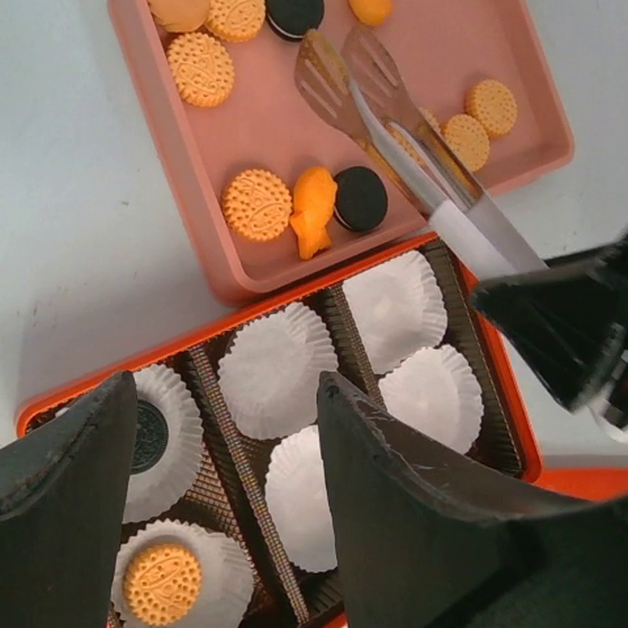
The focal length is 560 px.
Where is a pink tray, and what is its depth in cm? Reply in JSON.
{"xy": [472, 35], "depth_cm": 46.9}
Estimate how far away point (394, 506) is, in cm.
7.8
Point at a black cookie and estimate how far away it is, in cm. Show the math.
Position in the image: (361, 190)
Edges: (361, 166), (363, 230)
Size in the image = √((363 − 361)² + (230 − 166)²) = 64 px
Real size ≈ 4.7 cm
Distance from the camera = focal length × real size ÷ size in the image = 560 × 4.7 ÷ 64 = 41.1 cm
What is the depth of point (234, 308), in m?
0.39
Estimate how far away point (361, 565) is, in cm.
9.7
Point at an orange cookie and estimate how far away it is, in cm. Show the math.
Position in the image: (199, 62)
Edges: (190, 34), (215, 105)
Size in the image = √((215 − 190)² + (105 − 34)²) = 75 px
Real size ≈ 4.8 cm
Distance from the camera = focal length × real size ÷ size in the image = 560 × 4.8 ÷ 75 = 35.8 cm
